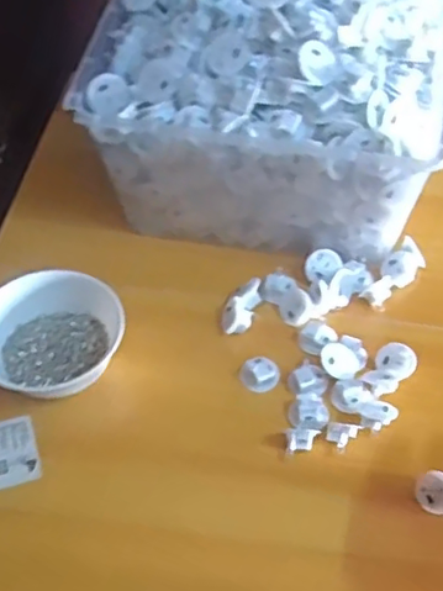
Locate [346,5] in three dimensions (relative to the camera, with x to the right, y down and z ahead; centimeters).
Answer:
(9.8, -21.7, 57.9)

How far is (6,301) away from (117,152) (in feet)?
0.503

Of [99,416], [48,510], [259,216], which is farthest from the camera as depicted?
[259,216]

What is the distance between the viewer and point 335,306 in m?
0.626

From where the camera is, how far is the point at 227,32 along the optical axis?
59.1 centimetres

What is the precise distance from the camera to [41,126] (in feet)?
2.622

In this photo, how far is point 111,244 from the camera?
78.6cm

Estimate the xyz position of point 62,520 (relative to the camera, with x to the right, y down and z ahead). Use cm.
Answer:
(-11.8, 16.8, 51.2)

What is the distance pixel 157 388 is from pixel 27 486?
12.8 cm

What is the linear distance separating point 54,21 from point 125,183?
30.3 cm

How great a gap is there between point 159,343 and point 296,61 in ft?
0.825

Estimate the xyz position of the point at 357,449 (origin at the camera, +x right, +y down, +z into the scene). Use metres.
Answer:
(0.108, 0.123, 0.538)

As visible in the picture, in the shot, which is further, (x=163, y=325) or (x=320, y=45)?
(x=163, y=325)

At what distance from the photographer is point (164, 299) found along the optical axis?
67.1cm

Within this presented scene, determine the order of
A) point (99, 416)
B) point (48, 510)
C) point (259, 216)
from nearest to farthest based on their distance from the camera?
point (48, 510) < point (99, 416) < point (259, 216)

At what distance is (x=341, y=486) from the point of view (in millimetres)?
523

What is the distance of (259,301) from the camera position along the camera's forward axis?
0.631 m

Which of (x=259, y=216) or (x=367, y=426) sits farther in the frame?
(x=259, y=216)

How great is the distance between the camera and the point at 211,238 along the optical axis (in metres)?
0.669

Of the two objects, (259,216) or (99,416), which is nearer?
(99,416)

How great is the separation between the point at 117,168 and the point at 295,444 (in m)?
0.278

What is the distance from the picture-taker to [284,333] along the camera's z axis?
61.3 centimetres

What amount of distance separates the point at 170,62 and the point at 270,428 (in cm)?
30.2
